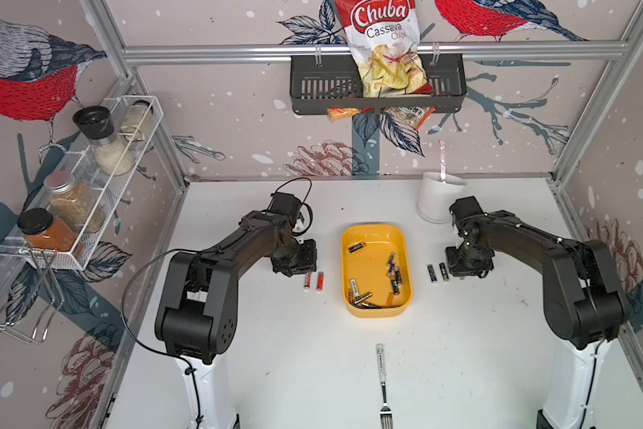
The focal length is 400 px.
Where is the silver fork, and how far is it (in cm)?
(386, 416), 80.2 cm
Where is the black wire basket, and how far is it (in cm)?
(317, 87), 96.0 cm
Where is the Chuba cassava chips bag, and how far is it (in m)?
(379, 17), 0.836 m
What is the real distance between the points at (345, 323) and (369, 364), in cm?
11.5
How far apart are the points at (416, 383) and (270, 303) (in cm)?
38.8
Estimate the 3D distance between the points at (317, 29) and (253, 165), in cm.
47.7
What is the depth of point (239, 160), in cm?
123.7
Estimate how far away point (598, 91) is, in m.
1.039
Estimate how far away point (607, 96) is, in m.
1.037
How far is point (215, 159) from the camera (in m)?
1.236
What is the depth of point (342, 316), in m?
0.939
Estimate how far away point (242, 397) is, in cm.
82.7
